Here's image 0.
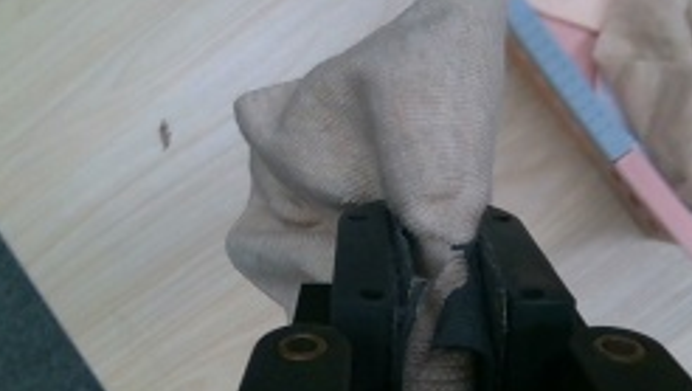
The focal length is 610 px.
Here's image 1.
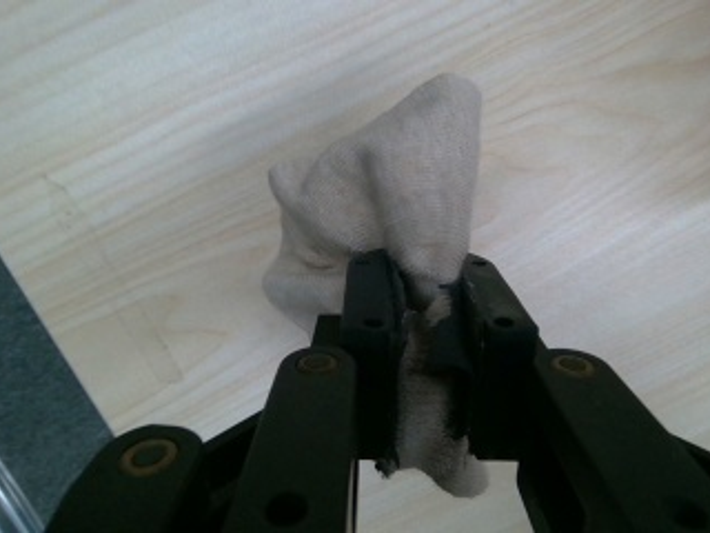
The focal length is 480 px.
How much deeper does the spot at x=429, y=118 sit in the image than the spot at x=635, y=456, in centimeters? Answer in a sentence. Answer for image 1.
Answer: How much farther the spot at x=429, y=118 is than the spot at x=635, y=456 from the camera: 5.0 centimetres.
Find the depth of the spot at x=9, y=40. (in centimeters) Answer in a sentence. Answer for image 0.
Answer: The camera is separated from the spot at x=9, y=40 by 35.8 centimetres.
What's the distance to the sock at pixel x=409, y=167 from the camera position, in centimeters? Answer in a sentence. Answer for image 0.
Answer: The camera sees the sock at pixel x=409, y=167 at a depth of 10.9 centimetres.
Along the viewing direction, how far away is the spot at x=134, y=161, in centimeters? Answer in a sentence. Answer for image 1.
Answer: Relative to the camera, the spot at x=134, y=161 sits at a depth of 17.9 centimetres.
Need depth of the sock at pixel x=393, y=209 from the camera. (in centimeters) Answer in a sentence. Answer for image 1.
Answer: The camera's distance to the sock at pixel x=393, y=209 comes out to 10.8 centimetres.
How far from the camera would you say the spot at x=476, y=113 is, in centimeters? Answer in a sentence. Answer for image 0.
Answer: The range from the camera to the spot at x=476, y=113 is 11.3 centimetres.
